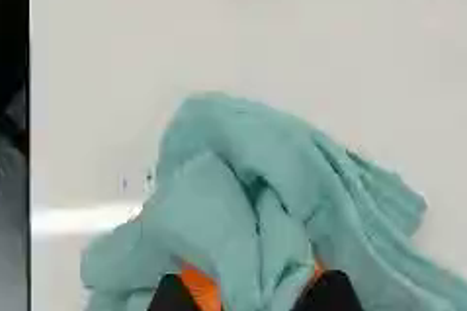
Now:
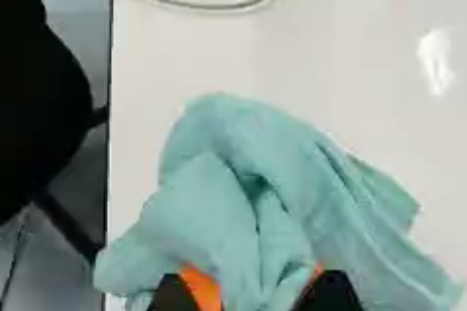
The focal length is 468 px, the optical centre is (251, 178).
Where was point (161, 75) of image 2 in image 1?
out of view
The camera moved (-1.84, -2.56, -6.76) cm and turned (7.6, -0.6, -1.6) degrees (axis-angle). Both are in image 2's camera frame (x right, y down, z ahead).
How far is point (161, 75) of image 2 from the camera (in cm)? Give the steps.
Same point in image 1: out of view, so can't triangulate
Depth by eye: about 36.3 cm
